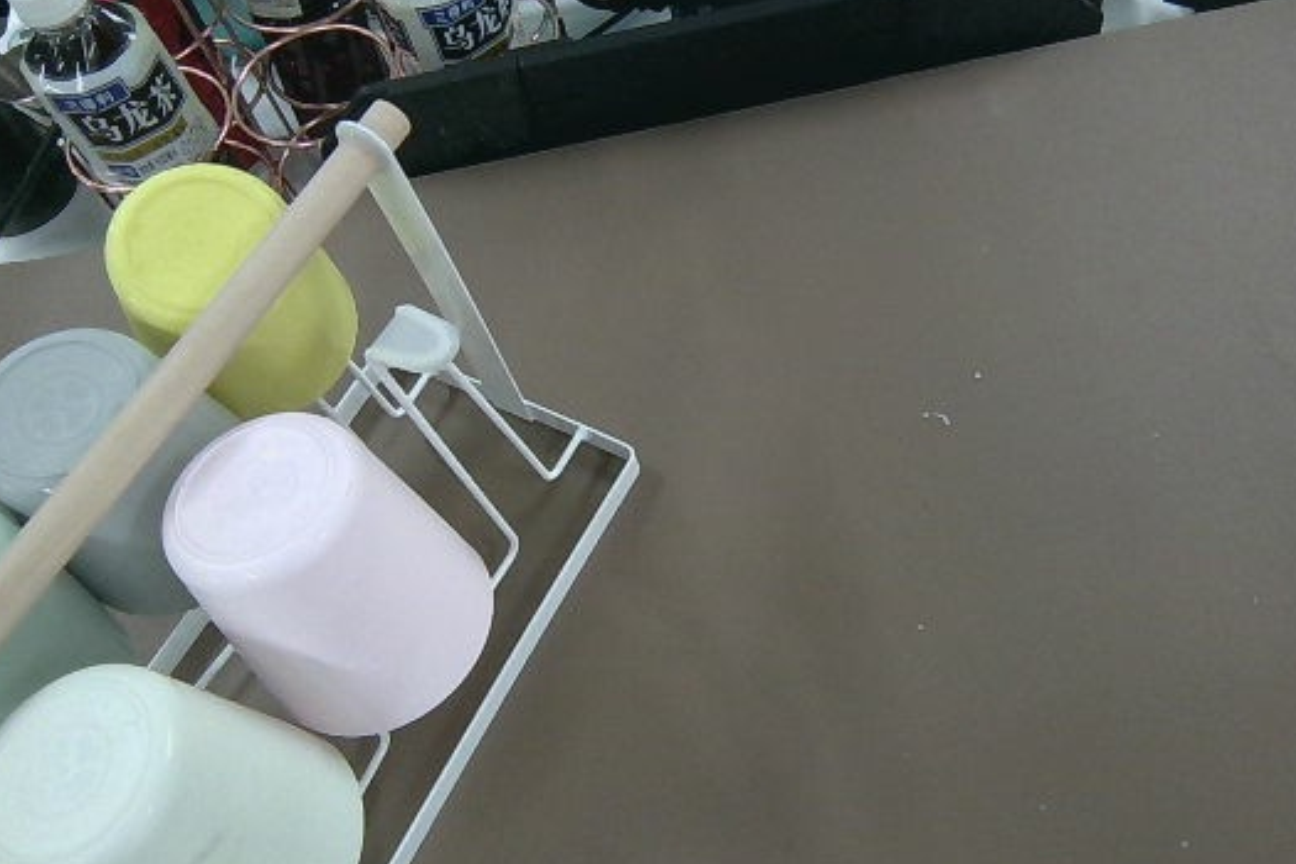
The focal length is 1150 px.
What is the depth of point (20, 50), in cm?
61.6
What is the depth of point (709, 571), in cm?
45.3
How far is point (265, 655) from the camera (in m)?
0.314
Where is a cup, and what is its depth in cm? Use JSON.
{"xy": [344, 591], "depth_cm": 30.7}
